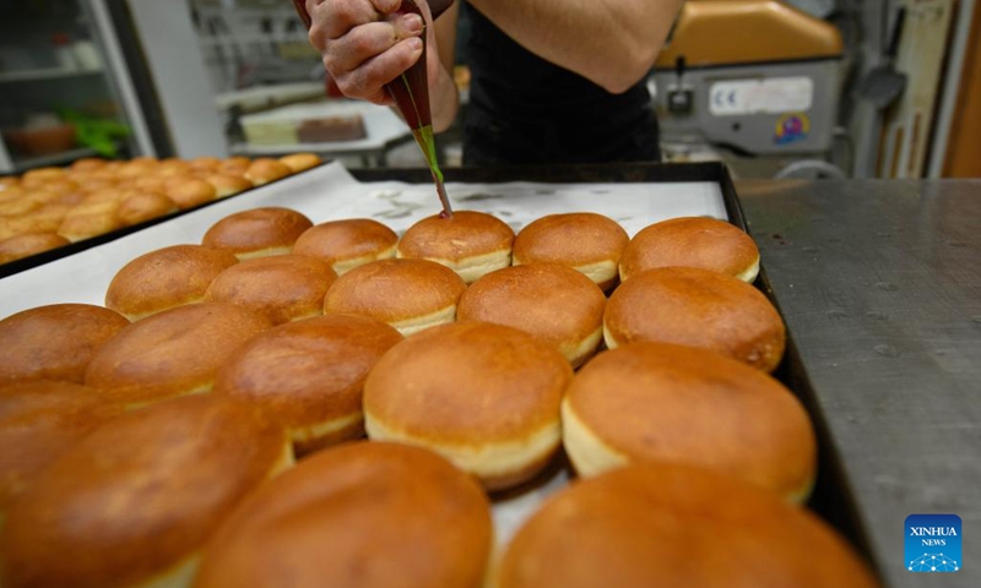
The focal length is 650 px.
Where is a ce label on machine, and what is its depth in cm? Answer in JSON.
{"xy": [760, 96], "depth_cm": 90.3}
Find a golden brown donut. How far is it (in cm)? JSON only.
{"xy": [689, 417], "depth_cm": 21.9}
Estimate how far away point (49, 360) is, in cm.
31.7
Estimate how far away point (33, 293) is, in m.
0.41
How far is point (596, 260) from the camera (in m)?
0.40
